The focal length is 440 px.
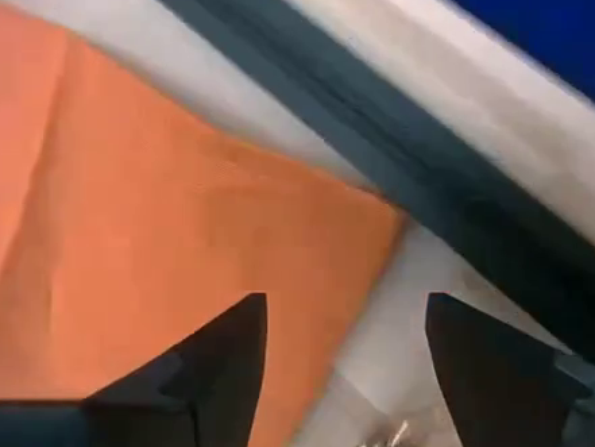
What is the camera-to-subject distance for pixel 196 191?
0.142m

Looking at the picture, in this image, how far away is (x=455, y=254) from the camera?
4.54 inches

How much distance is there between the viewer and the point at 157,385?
0.060 meters

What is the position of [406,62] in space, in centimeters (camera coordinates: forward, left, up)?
(11.5, -2.9, 4.2)

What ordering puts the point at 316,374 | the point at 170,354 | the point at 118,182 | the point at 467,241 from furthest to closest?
1. the point at 118,182
2. the point at 316,374
3. the point at 467,241
4. the point at 170,354

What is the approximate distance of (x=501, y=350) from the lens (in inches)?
2.86

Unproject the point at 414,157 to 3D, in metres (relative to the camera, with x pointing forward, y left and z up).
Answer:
(0.108, -0.029, 0.016)

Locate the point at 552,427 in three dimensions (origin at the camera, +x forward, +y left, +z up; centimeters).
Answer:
(5.9, -3.6, -2.8)

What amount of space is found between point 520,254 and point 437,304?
0.087 ft

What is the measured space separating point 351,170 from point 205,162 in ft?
0.156

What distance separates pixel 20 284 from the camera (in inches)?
6.89

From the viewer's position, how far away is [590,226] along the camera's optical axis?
102 mm

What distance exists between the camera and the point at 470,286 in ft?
0.377

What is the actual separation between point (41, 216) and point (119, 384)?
5.13 inches

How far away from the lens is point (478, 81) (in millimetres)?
111

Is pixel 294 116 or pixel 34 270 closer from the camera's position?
pixel 294 116

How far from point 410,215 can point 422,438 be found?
0.064m

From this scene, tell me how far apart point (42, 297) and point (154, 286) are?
0.055 metres

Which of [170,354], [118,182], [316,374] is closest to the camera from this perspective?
[170,354]

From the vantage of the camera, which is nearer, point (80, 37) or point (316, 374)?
point (316, 374)

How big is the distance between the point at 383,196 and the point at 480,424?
6.2 centimetres

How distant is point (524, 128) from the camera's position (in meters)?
0.107
